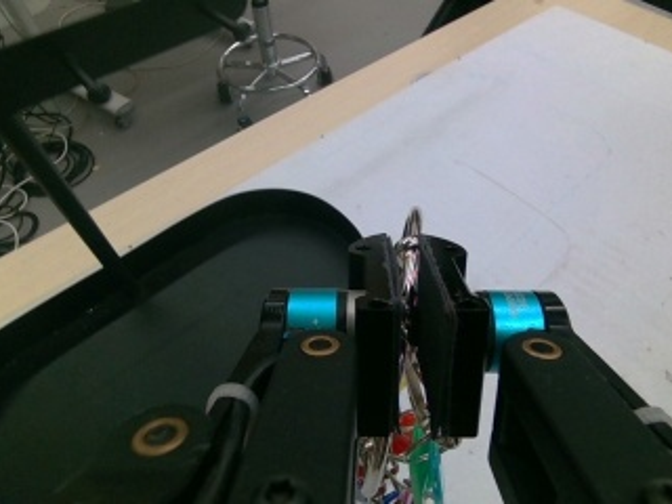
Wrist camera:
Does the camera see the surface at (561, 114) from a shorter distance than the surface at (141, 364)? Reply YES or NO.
NO.
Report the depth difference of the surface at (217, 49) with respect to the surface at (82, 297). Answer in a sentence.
From the camera, the surface at (217, 49) is more distant than the surface at (82, 297) by 143.9 cm.
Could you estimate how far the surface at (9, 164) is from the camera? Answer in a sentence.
The range from the camera to the surface at (9, 164) is 136.9 cm.
